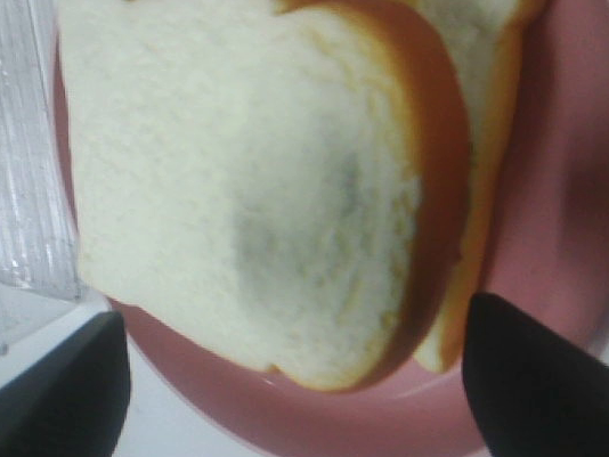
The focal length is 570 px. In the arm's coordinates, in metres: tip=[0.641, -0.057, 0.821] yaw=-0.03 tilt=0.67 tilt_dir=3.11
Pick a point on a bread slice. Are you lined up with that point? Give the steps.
Bread slice: pixel (481, 6)
Going straight down, the gripper lands at: (420, 238)
Offset right in the image ~ 0.014 m
Offset up in the image ~ 0.067 m
Image right, in the arm's axes = (cos(yaw), sin(yaw)) = (cos(-0.03), sin(-0.03)) = (1.000, -0.030)
Image up, in the arm's axes = (-sin(yaw), cos(yaw)) = (0.030, 1.000)
Move = offset right * image right + offset up * image up = 0.014 * (1.000, -0.030) + 0.067 * (0.030, 1.000) = (0.016, 0.067) m
New position = tip + move = (0.641, -0.057) + (0.016, 0.067) = (0.657, 0.010) m
Distance to move = sqrt(0.016**2 + 0.067**2) = 0.069 m
Lined up (within 0.02 m)? 0.069 >= 0.02, so no
